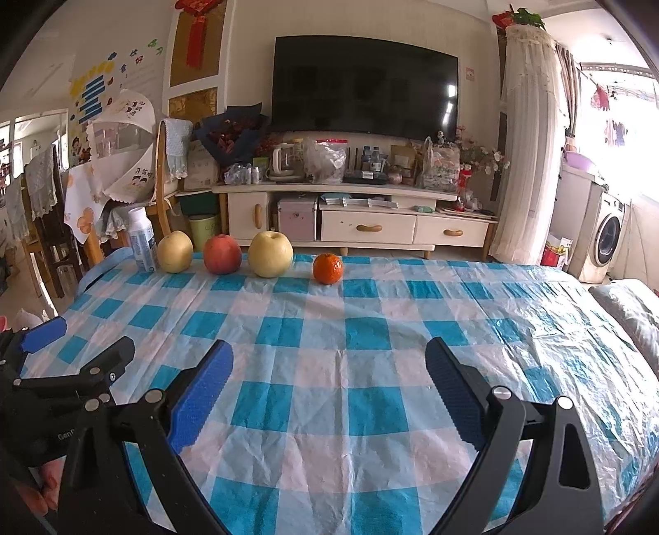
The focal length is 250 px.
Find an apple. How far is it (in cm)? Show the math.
Position in the image: (271, 250)
Endpoints: (266, 277), (274, 231)
Span in pixels = √((274 - 266)² + (277 - 231)²) = 47 px
Actual span ≈ 8.0 cm
Distance = focal length × actual span / span in pixels = 250 × 8.0 / 47 = 42.6 cm
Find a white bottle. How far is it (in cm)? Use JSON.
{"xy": [140, 231], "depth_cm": 39.0}
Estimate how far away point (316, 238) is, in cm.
144.1
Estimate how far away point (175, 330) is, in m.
0.297
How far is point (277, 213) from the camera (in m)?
1.354
